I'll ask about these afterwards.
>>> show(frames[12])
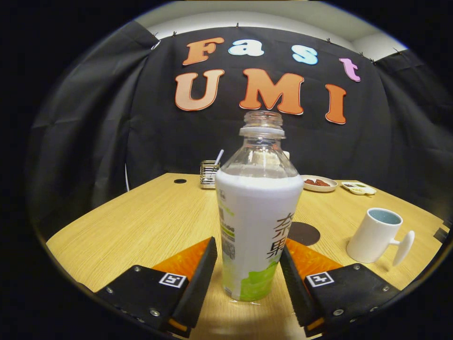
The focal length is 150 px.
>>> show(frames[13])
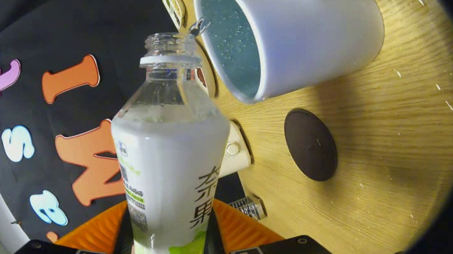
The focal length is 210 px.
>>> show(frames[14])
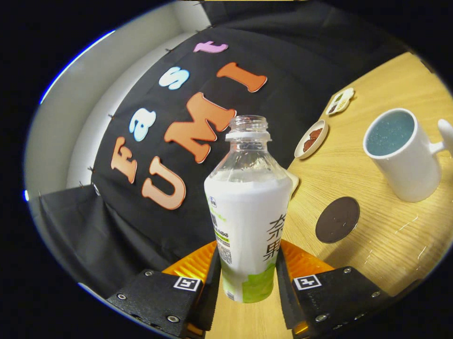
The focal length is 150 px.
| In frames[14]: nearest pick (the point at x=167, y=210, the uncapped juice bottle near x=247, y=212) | the uncapped juice bottle near x=247, y=212 |
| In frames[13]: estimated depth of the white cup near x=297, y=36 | 8 centimetres |
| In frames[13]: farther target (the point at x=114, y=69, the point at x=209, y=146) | the point at x=114, y=69 |
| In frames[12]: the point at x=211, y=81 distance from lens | 71 centimetres |
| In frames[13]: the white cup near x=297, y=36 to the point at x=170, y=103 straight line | 7 centimetres |
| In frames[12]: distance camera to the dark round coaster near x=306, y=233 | 25 centimetres |
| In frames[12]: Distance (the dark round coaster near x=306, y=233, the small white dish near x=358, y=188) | 48 centimetres |
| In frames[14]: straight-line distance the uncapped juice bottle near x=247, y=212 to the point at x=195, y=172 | 72 centimetres |
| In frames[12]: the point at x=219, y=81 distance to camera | 71 centimetres |
